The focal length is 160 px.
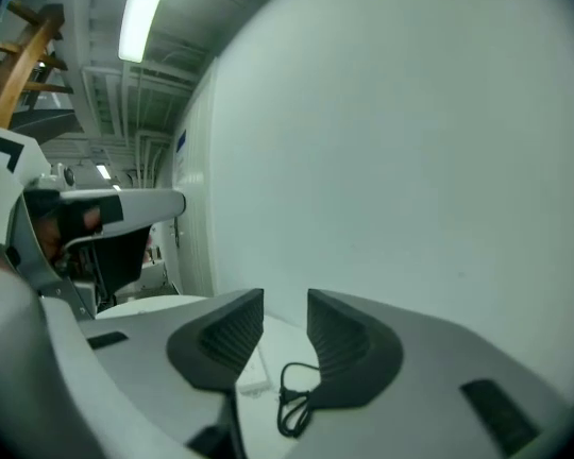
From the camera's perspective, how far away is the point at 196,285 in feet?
3.458

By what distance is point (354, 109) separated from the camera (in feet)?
0.830

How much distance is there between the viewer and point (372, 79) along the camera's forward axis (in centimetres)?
21.3

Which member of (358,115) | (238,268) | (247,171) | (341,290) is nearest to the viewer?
(358,115)

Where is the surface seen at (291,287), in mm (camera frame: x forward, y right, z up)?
(421, 13, -155)

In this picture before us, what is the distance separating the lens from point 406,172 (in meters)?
0.218

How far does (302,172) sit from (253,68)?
1.657ft

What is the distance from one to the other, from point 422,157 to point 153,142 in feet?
8.744

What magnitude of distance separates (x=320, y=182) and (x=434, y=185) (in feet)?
0.700

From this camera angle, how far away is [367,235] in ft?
0.913

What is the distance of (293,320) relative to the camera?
0.426 metres

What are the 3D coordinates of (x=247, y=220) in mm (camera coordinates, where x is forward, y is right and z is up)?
(527, -133, 29)

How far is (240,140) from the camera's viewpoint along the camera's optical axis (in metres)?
0.511

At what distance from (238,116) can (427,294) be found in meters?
0.749

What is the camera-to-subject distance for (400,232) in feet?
0.784

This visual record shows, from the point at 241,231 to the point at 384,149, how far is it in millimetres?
484

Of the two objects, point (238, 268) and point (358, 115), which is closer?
point (358, 115)

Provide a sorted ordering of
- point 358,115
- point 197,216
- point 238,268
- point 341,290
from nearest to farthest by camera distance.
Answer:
point 358,115, point 341,290, point 238,268, point 197,216

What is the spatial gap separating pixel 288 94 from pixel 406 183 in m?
0.375

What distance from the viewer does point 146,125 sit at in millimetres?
1350

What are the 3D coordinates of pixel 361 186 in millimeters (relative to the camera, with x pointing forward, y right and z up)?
(273, 139, 78)

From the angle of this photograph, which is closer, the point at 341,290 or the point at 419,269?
the point at 419,269

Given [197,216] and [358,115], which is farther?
[197,216]
